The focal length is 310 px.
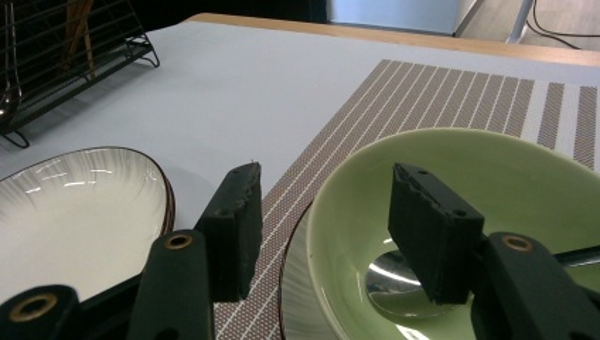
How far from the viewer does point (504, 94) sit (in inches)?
11.06

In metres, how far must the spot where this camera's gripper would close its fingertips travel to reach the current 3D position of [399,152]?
0.06

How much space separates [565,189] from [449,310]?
7.4 centimetres

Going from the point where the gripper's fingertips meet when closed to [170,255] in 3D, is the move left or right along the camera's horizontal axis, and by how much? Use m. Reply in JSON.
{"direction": "left", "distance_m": 0.035}

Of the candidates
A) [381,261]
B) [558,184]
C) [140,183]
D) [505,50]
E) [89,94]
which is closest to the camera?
[558,184]

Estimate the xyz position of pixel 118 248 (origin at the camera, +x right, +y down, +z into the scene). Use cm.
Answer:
(-12.3, 5.4, 20.8)

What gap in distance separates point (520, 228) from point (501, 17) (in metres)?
2.14

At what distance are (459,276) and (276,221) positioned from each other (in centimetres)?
15.6

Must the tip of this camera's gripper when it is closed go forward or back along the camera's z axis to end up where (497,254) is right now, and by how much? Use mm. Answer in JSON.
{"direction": "back", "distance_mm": 48}

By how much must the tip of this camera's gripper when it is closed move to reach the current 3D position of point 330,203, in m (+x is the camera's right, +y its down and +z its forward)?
(0.006, 0.009, 0.030)

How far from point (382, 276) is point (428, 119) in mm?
167

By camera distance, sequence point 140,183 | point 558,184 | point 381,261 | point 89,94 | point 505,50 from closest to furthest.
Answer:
point 558,184 → point 381,261 → point 140,183 → point 505,50 → point 89,94

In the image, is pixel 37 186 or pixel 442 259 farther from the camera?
pixel 37 186

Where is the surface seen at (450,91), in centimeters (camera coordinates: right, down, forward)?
(14.7, -7.5, 29.7)

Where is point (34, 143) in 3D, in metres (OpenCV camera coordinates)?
(-0.298, -0.028, 0.344)

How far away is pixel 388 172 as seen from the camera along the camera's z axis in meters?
0.16

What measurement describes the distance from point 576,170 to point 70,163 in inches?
12.78

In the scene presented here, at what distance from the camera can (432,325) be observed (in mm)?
147

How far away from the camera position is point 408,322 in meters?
0.15

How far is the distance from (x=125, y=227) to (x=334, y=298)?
171mm

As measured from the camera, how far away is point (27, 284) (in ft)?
0.66

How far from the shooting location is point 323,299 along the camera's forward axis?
0.10 metres

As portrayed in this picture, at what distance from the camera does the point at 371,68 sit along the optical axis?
34.9 centimetres

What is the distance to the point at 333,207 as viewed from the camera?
0.14m

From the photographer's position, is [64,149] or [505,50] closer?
[64,149]

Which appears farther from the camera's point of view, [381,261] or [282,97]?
[282,97]

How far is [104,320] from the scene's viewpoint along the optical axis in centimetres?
6.1
